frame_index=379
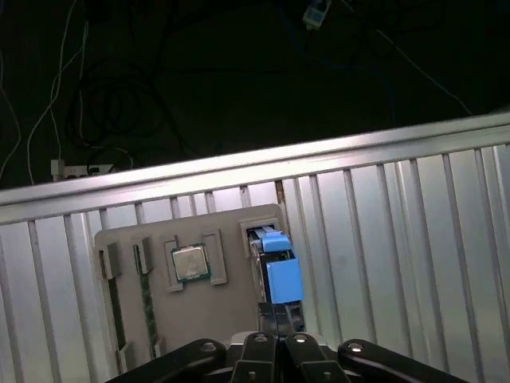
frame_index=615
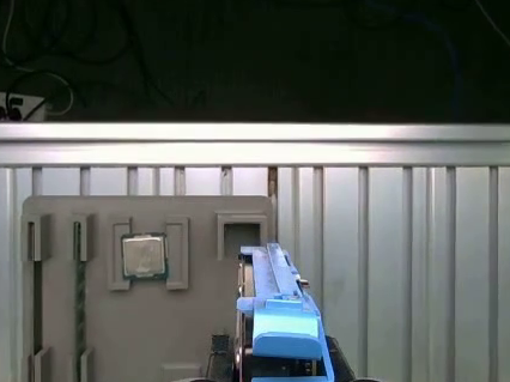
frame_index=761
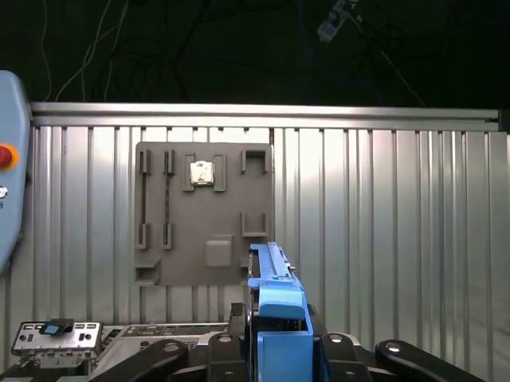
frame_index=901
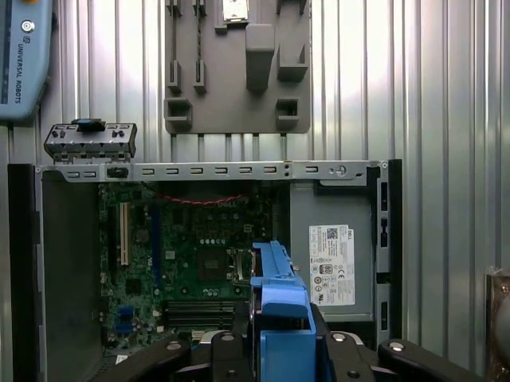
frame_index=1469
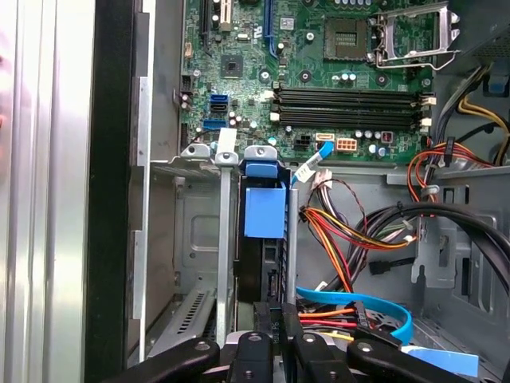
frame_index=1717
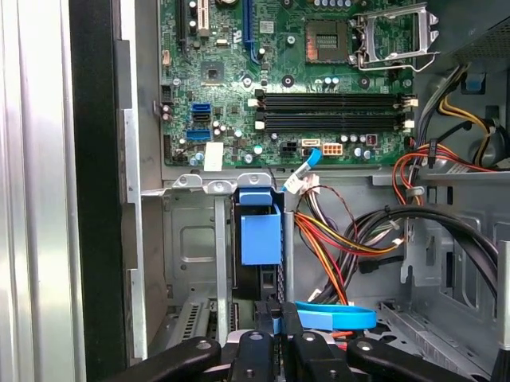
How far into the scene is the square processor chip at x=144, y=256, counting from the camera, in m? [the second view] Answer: Around 0.384 m.
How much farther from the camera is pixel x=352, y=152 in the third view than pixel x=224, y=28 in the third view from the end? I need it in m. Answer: 0.066 m.
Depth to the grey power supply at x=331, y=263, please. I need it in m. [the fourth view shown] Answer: Around 0.301 m.
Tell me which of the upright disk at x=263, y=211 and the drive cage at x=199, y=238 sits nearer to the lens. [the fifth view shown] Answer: The upright disk.
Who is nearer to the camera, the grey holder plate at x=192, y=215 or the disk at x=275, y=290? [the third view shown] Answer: The disk.
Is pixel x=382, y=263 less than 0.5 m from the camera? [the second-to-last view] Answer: Yes.
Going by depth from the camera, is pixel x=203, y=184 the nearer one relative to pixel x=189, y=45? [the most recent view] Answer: Yes.
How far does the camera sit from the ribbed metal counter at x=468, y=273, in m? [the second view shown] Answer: Around 0.426 m.
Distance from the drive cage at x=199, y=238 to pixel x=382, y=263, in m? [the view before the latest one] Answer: Around 0.189 m.
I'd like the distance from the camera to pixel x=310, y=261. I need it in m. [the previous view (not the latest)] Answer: Around 0.319 m.
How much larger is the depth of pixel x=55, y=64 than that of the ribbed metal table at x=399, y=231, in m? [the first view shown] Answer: Around 0.808 m.
